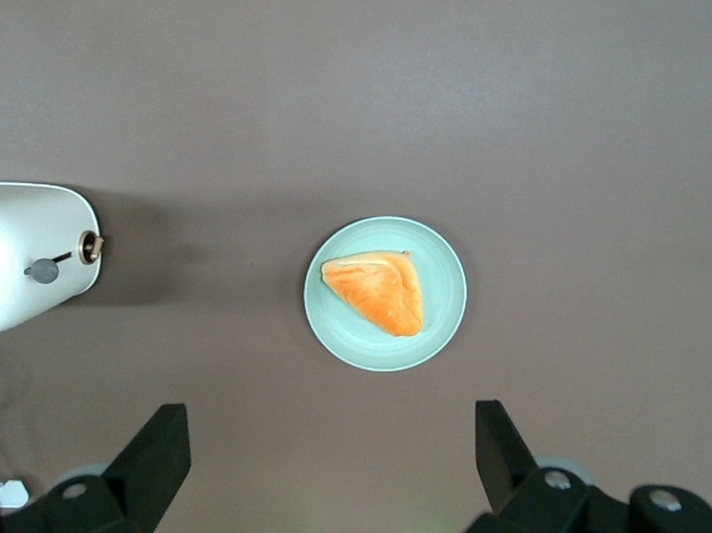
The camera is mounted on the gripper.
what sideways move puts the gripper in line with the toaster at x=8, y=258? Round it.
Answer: 32 cm to the left
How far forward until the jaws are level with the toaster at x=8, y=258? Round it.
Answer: around 29 cm
